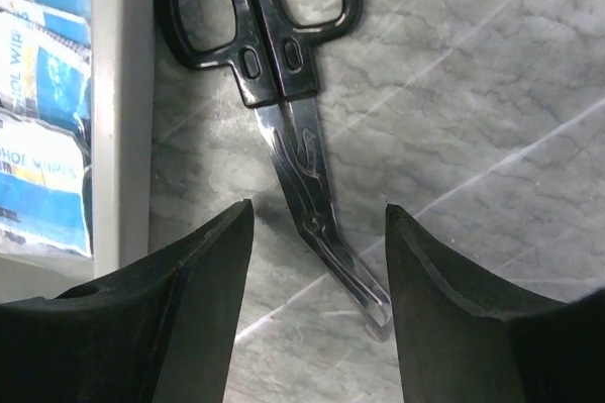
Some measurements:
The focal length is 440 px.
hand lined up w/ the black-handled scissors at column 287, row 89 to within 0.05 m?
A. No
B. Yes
B. Yes
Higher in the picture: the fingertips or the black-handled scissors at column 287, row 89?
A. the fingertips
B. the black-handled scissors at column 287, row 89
B. the black-handled scissors at column 287, row 89
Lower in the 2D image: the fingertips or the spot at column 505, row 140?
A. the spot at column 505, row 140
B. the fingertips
B. the fingertips
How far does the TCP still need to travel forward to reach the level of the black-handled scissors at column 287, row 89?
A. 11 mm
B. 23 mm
B. 23 mm
